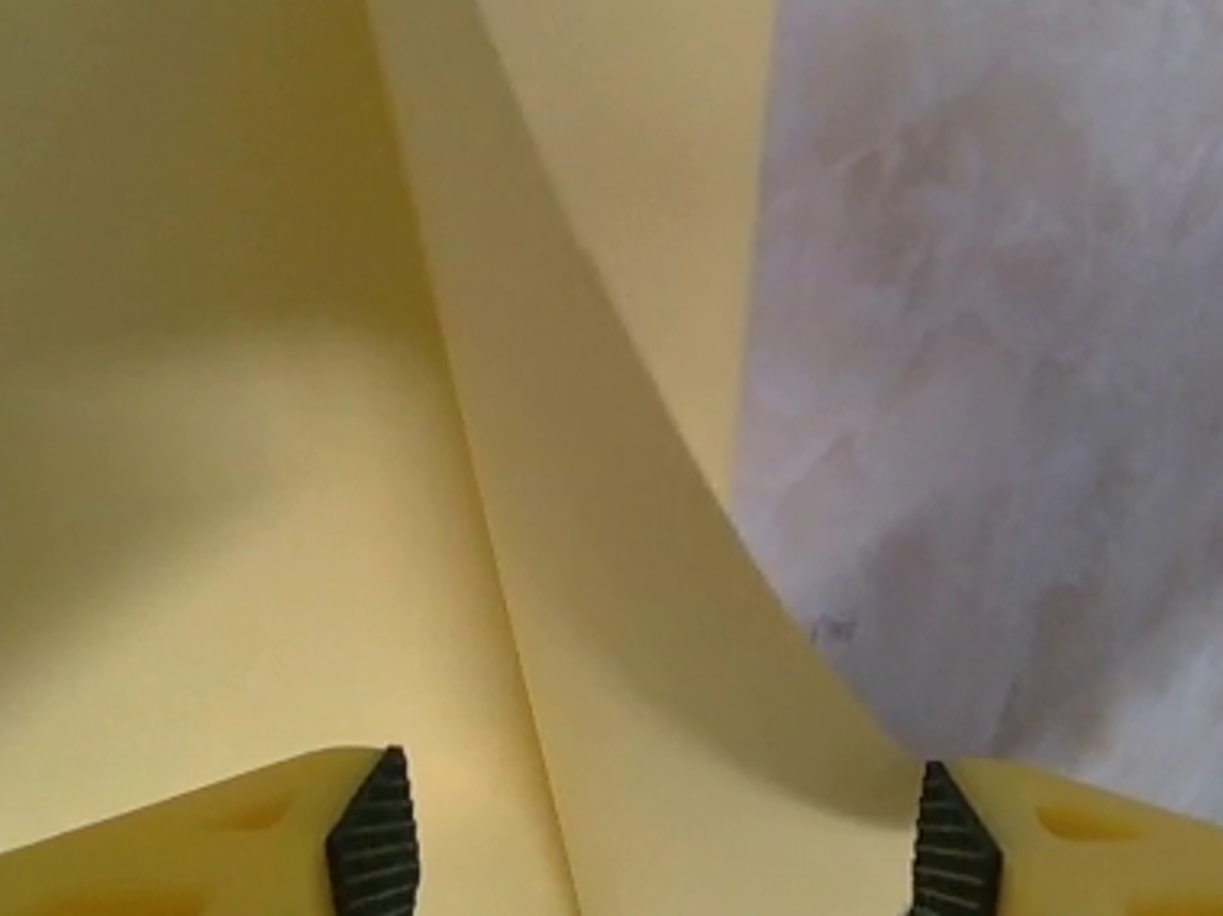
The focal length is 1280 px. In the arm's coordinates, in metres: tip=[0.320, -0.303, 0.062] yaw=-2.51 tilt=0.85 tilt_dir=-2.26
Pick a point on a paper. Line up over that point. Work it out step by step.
Paper: at (166, 517)
Going straight down, the gripper lands at: (318, 620)
Gap right in the picture ~ -0.014 m
Gap up in the picture ~ 0.015 m
Picture right, in the arm's axes = (cos(yaw), sin(yaw)) = (cos(-2.51), sin(-2.51)) = (-0.807, -0.590)
Picture up, in the arm's axes = (-sin(yaw), cos(yaw)) = (0.590, -0.807)
Move = gap right * picture right + gap up * picture up = -0.014 * (-0.807, -0.590) + 0.015 * (0.590, -0.807) = (0.020, -0.004) m
Target = tip + move = (0.320, -0.303) + (0.020, -0.004) = (0.340, -0.307) m
Distance to move = sqrt(0.020**2 + (-0.004)**2) = 0.02040 m
Lined up before the move (within 0.02 m)? 0.02040 >= 0.02, so no
